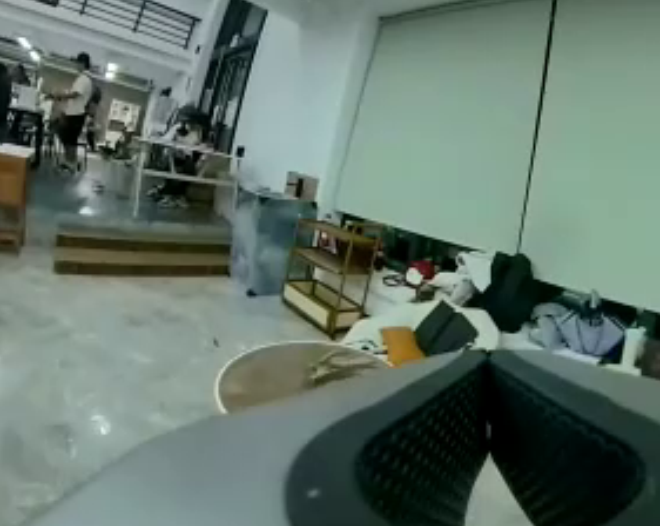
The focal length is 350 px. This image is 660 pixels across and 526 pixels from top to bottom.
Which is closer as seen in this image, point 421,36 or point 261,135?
point 421,36

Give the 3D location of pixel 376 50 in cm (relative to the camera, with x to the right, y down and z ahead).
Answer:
(30.6, -188.5, 285.9)

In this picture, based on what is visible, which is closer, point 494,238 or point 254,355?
point 254,355

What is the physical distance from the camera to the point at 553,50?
1.57m

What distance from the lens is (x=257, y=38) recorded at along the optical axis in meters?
5.29

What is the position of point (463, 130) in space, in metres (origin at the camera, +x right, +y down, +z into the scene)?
(0.859, -0.887, 2.158)

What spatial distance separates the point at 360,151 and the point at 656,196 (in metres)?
2.31

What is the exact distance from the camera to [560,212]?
1668 millimetres

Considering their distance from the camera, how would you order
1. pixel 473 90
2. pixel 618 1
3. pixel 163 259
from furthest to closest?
pixel 163 259, pixel 473 90, pixel 618 1

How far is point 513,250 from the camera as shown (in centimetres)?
195.7

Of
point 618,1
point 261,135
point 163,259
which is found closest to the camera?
point 618,1

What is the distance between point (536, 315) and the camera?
5.744 ft

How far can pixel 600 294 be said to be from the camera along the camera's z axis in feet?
4.99

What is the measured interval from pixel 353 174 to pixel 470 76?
1321mm

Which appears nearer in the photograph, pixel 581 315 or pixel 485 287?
pixel 581 315

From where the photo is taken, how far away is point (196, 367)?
1971 mm

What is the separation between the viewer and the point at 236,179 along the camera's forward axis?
164.33 inches

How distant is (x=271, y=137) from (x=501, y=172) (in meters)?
2.70

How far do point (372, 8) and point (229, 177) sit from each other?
8.378 ft

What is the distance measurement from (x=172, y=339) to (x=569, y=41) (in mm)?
2931

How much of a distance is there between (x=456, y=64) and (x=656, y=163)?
1.57m

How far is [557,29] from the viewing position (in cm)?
152.4

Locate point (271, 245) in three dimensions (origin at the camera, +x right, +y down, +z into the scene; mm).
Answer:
(-463, -133, 2990)
